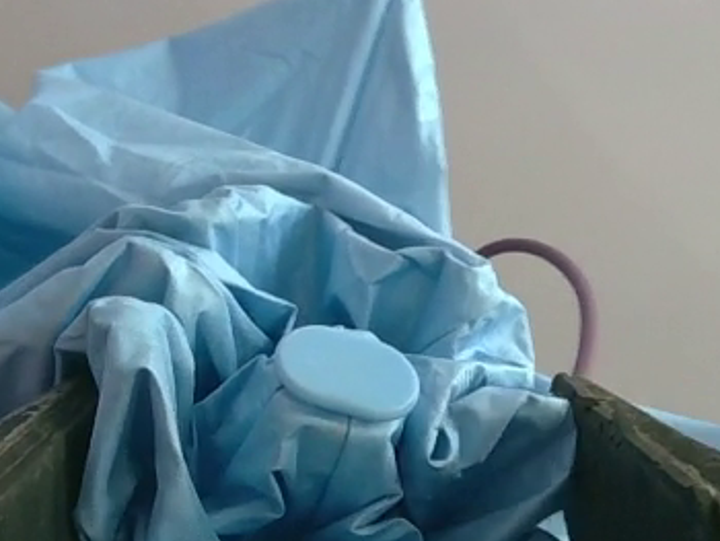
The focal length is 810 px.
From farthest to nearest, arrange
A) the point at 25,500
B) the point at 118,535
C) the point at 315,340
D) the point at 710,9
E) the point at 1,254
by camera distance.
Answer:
the point at 710,9 → the point at 1,254 → the point at 315,340 → the point at 118,535 → the point at 25,500

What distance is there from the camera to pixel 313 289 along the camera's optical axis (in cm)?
15.9

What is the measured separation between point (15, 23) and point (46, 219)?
2.007ft

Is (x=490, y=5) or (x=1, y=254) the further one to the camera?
(x=490, y=5)

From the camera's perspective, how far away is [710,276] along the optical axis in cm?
66.0

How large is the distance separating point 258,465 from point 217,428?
11 mm

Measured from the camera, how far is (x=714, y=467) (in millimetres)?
92

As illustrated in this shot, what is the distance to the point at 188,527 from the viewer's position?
4.65 inches

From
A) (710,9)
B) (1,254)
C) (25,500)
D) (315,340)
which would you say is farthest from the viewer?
(710,9)

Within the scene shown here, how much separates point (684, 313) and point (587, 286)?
8.3 cm

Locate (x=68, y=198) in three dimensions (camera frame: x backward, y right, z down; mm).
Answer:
(-176, -64, -16)

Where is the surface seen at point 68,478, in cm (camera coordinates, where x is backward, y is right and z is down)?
(-9.3, -3.4, 2.4)

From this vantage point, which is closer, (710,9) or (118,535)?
(118,535)

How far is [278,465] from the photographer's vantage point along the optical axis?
12.2cm

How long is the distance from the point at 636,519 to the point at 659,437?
0.92 inches

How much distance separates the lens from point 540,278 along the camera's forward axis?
0.689m

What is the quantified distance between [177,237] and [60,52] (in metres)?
0.634

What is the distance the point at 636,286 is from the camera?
2.212ft

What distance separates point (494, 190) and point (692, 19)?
194 mm

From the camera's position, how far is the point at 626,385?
27.70 inches

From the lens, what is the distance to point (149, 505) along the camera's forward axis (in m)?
0.117

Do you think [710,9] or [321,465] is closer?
[321,465]

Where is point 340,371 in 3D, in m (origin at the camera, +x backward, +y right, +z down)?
(-0.128, -0.003, 0.016)
